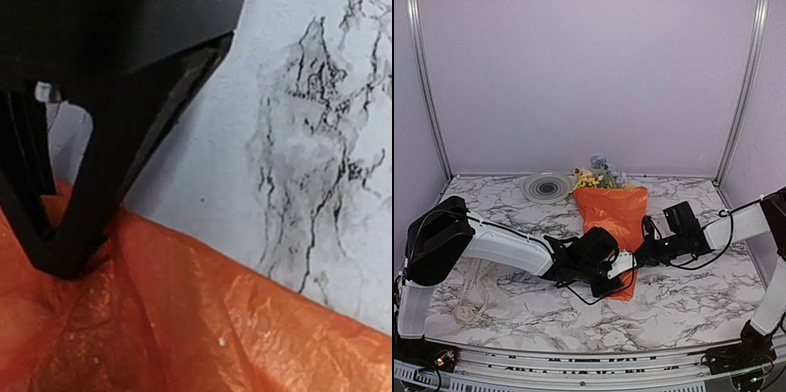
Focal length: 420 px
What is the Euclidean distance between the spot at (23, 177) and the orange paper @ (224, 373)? 7.1 cm.
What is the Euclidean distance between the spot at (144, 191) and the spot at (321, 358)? 8.0 cm.
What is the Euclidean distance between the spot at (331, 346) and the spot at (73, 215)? 6.9 cm.
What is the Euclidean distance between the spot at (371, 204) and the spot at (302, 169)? 2.3 cm.
